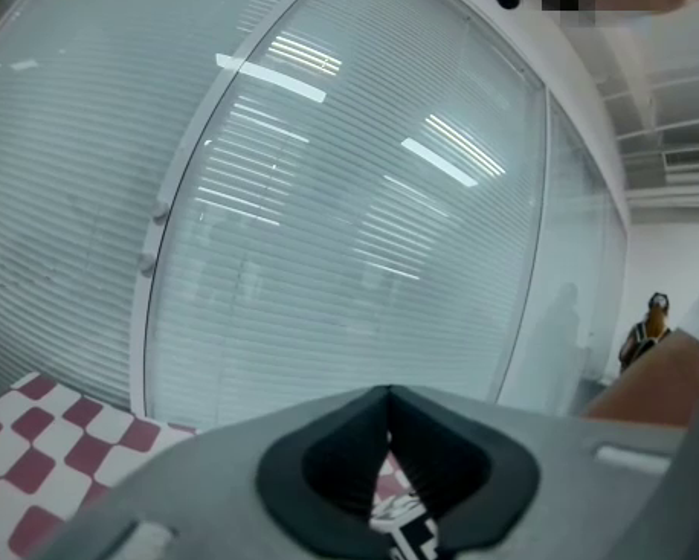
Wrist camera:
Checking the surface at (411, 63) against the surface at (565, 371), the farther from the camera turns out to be the surface at (565, 371).
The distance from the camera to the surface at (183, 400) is 408 mm.
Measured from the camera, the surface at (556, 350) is 963 mm away.
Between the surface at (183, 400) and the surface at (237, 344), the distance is 179 mm.
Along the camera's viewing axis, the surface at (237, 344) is 440 mm out.
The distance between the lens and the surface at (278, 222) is 447 mm.
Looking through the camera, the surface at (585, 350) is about 1193 mm away.
